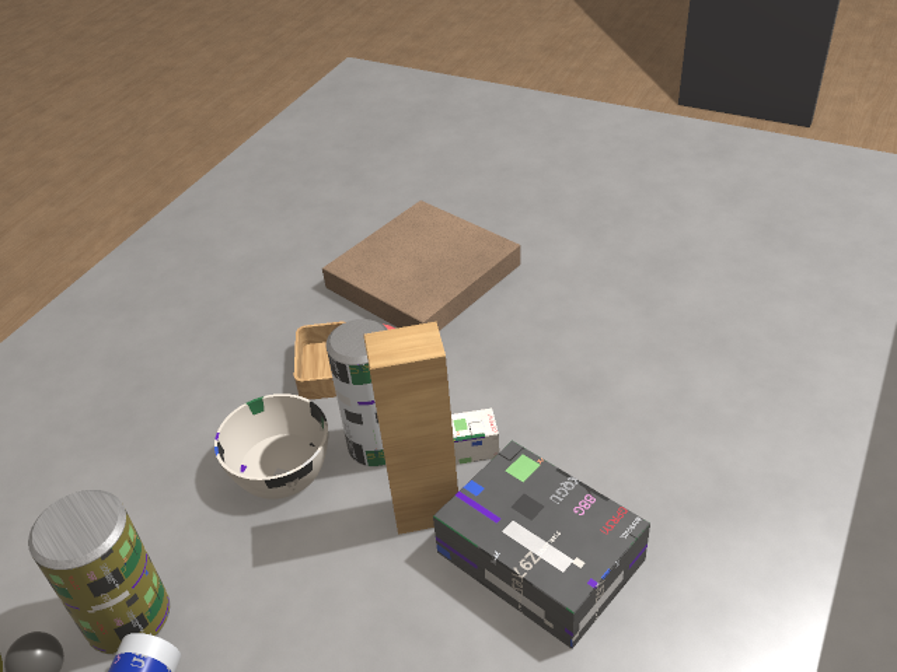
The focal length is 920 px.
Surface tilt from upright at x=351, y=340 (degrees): 90
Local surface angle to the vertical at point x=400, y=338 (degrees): 90
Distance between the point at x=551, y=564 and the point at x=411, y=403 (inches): 6.1
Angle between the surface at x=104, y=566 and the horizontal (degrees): 90
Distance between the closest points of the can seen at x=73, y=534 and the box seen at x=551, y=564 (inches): 8.3
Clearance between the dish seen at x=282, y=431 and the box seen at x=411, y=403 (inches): 2.4
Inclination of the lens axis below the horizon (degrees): 42
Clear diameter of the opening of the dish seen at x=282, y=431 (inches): 3.6
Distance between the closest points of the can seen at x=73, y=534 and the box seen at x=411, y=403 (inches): 7.3
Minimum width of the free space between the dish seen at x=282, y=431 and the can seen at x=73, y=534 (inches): 3.7
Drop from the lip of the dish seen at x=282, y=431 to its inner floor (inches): 1.5
